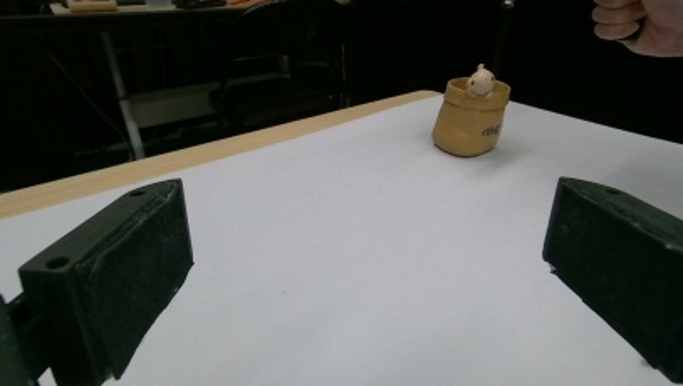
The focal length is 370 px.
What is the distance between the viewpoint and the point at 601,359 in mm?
213

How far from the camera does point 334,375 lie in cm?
20.4

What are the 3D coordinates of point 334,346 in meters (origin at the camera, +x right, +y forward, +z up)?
(-0.004, 0.219, -0.092)

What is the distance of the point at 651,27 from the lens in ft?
1.12

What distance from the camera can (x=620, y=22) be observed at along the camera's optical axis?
13.76 inches

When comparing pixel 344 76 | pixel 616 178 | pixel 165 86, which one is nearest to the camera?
pixel 616 178

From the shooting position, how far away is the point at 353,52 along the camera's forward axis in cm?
148.6

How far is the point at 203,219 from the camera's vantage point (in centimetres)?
33.0

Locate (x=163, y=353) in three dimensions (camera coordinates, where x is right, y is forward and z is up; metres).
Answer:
(-0.104, 0.214, -0.094)

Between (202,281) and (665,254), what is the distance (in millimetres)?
260

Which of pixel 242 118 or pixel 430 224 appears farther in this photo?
pixel 242 118

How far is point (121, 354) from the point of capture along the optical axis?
0.07m

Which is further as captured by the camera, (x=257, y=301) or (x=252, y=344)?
(x=257, y=301)

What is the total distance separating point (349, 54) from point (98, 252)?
1502 millimetres

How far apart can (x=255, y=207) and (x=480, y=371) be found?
0.758 feet

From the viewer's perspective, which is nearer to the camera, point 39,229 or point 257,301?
point 257,301

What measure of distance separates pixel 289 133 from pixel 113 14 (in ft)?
2.31

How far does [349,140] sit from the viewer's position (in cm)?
48.4

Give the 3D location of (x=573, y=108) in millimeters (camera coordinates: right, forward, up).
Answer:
(641, 997, 235)

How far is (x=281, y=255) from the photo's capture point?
0.29m

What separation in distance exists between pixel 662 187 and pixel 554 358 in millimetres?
301

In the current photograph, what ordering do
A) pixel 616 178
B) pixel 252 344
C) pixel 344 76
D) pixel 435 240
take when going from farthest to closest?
pixel 344 76 → pixel 616 178 → pixel 435 240 → pixel 252 344

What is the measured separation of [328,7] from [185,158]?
35.02 inches
